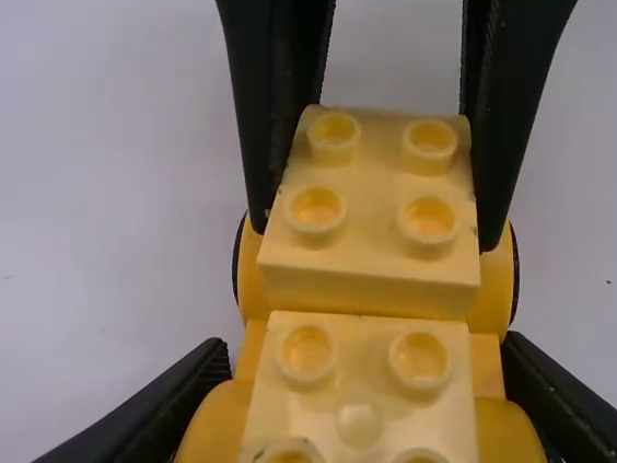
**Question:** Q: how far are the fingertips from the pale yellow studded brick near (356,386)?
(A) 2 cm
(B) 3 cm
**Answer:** B

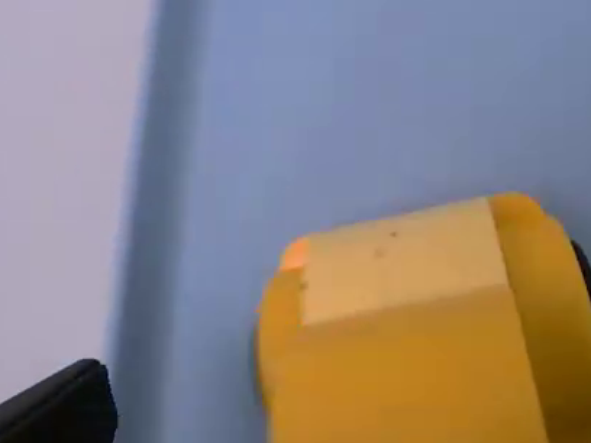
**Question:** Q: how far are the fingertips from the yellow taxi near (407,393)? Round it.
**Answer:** 2 cm

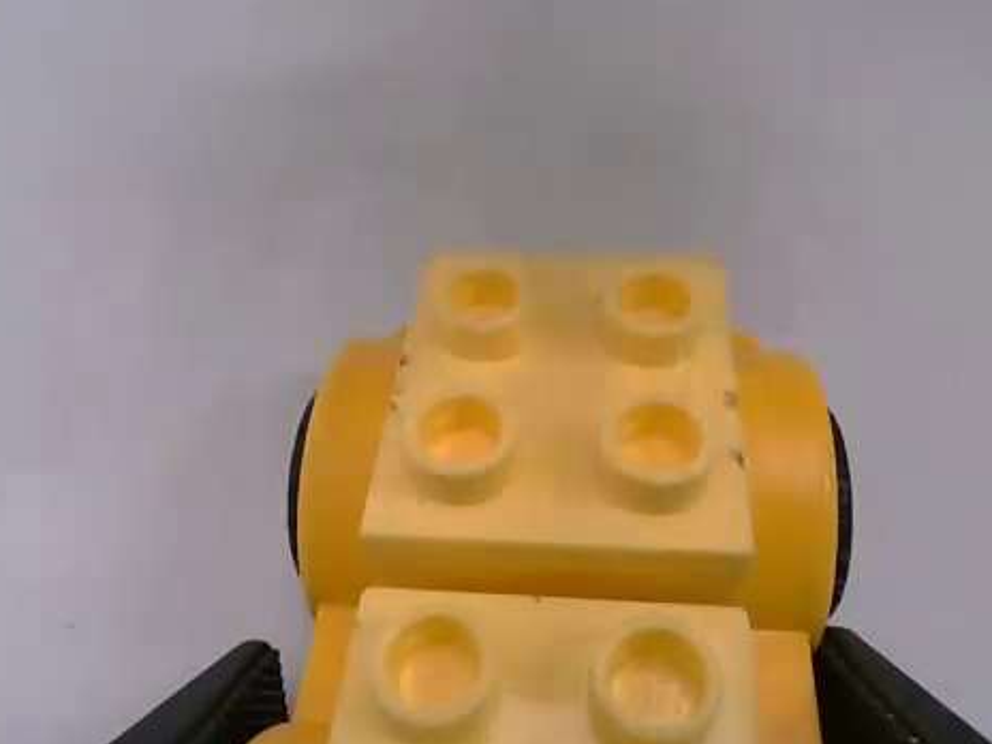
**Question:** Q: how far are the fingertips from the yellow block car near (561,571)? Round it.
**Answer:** 3 cm

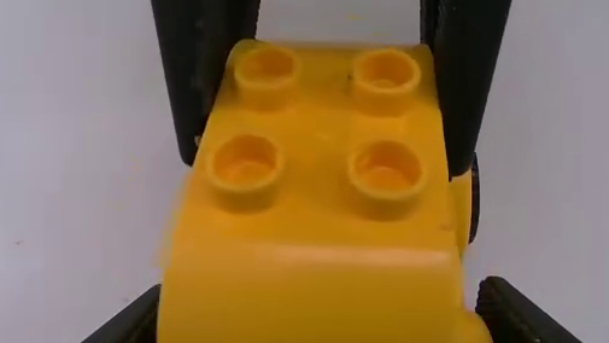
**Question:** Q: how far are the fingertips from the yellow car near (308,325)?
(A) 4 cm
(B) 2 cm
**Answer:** A

